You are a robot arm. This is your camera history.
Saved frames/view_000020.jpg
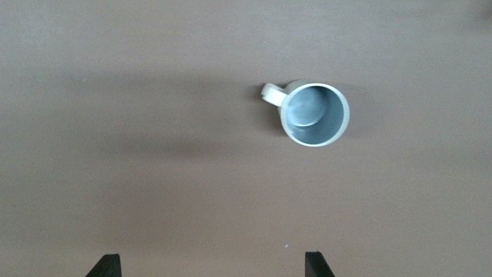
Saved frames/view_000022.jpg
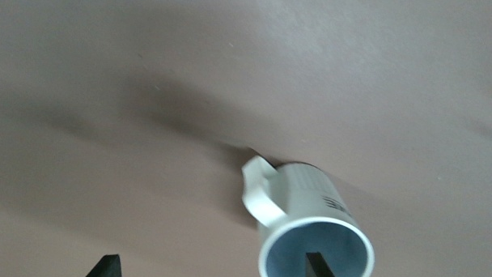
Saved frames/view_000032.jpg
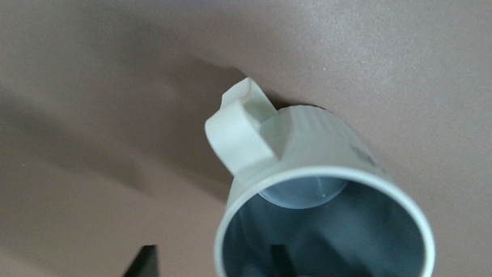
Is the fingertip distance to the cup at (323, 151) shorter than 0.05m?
no
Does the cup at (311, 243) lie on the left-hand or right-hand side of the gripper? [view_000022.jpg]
right
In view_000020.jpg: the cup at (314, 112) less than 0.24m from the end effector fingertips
no
